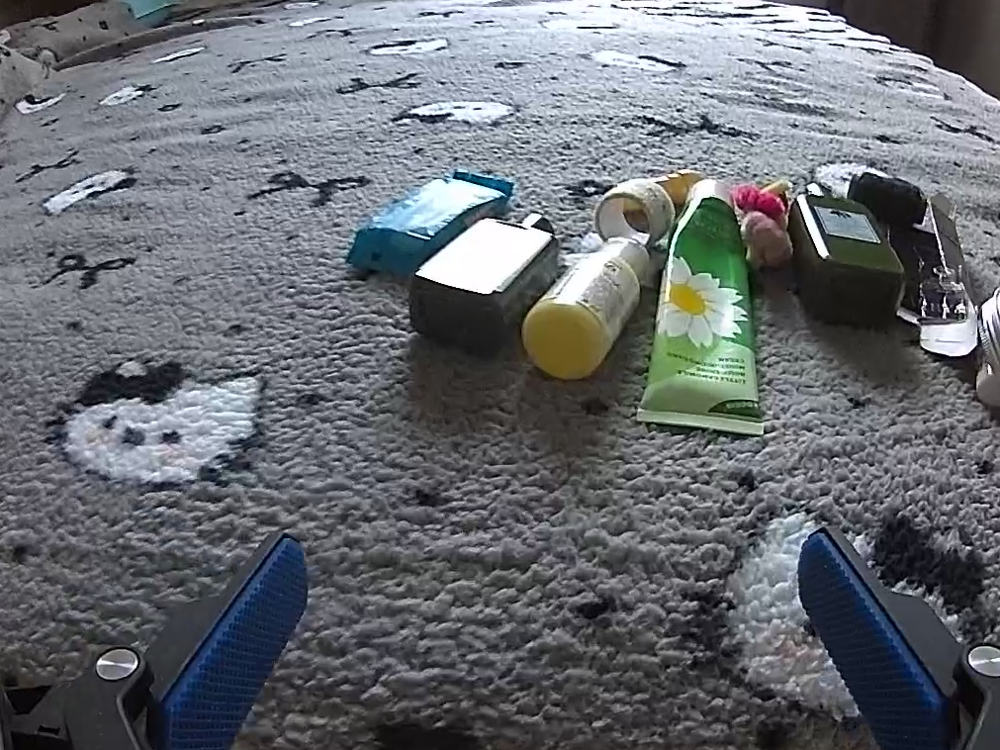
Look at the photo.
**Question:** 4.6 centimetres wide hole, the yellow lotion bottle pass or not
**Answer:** yes

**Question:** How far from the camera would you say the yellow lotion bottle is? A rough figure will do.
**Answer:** around 21 centimetres

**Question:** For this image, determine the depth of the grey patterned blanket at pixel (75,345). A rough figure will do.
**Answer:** around 22 centimetres

